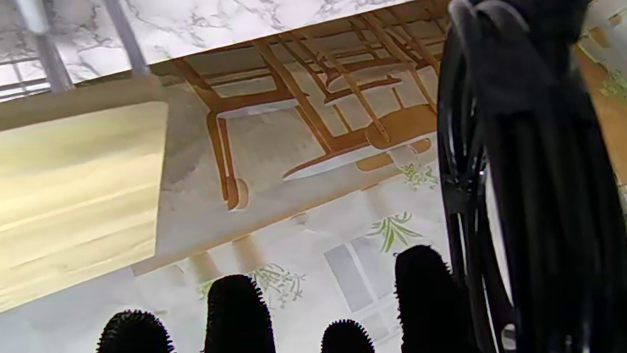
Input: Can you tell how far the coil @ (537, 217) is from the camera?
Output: About 8.3 centimetres
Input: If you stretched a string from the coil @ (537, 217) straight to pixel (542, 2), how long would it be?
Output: About 4.3 centimetres
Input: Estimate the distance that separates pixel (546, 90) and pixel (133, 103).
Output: About 10.3 centimetres
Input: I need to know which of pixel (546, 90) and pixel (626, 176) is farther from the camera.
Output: Pixel (626, 176)
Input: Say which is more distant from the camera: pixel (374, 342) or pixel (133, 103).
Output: Pixel (374, 342)
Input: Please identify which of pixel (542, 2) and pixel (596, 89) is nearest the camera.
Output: Pixel (542, 2)
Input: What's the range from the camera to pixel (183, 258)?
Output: About 63.0 centimetres
